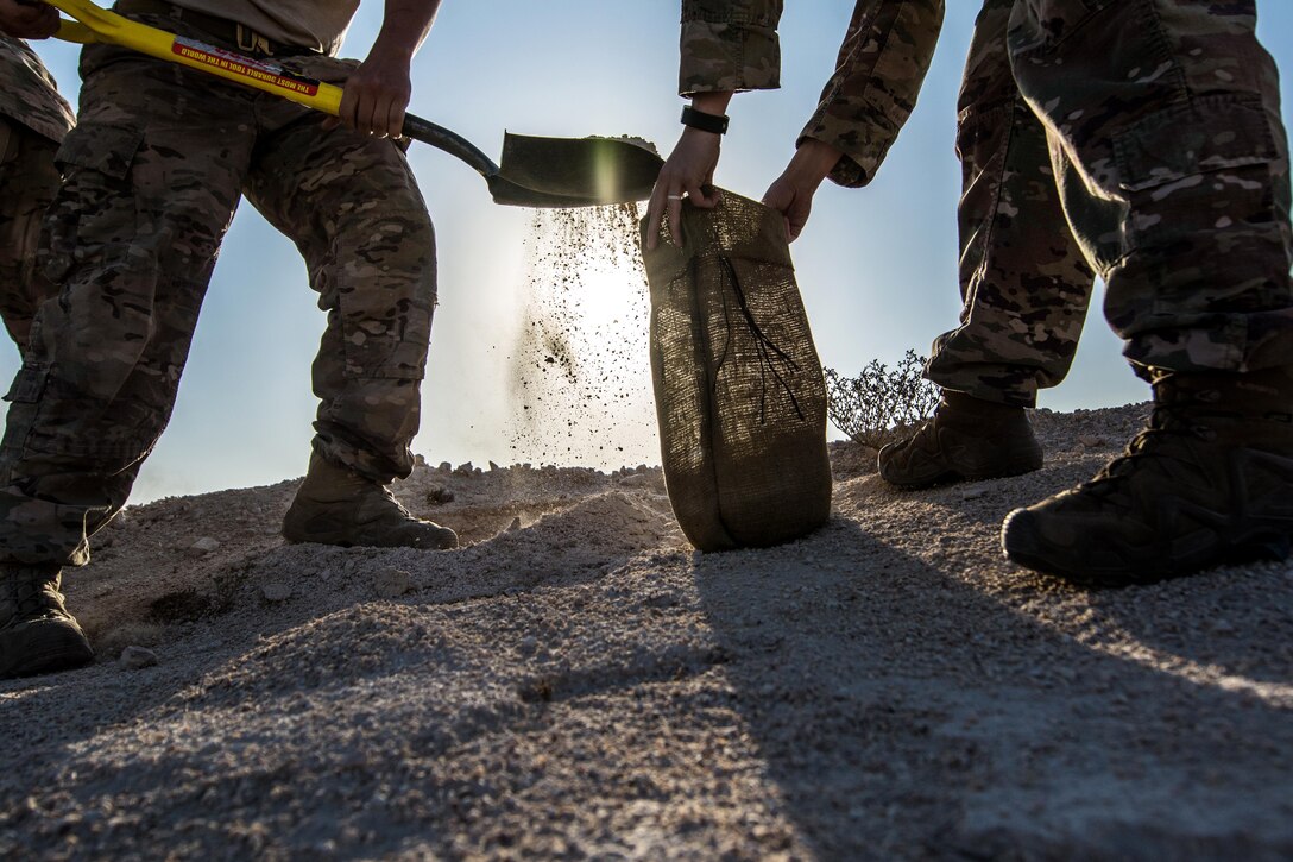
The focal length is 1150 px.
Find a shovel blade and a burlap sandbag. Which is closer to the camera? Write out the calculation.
Shovel blade: at (574, 171), depth ≈ 208.4 cm
Burlap sandbag: at (737, 381), depth ≈ 164.1 cm
Comparison: 164.1 < 208.4
Answer: burlap sandbag
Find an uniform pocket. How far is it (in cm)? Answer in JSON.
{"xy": [1193, 142], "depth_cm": 127.6}
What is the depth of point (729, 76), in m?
1.664
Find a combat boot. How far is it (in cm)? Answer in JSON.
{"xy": [355, 514], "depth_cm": 207.0}
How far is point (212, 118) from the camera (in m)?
1.936
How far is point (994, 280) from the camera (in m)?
1.764
